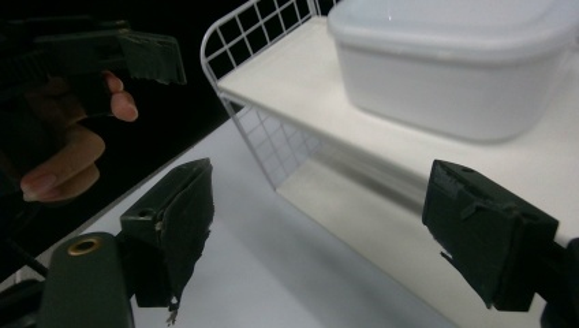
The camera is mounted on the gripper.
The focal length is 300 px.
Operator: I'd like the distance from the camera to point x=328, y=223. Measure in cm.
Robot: 37
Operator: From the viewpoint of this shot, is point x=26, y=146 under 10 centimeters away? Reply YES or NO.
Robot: NO
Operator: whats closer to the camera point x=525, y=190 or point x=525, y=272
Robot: point x=525, y=272
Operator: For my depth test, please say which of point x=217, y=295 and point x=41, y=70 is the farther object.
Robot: point x=217, y=295
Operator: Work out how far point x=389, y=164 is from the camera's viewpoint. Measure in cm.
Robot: 18
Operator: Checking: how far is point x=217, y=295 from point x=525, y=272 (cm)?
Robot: 36
